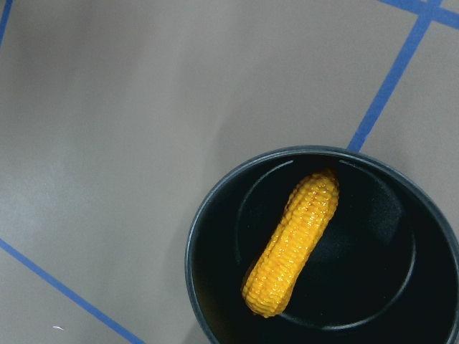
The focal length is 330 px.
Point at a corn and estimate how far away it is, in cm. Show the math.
Pixel: (311, 206)
Edge pixels: (255, 313), (329, 168)
Span in the image = sqrt((329 - 255)**2 + (313 - 168)**2) = 163 px
Physical span ~ 12.9 cm
Depth = focal length * physical span / span in the image = 330 * 12.9 / 163 = 26.1 cm
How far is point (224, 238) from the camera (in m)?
0.288
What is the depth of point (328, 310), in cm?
28.4
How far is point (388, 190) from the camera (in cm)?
26.3
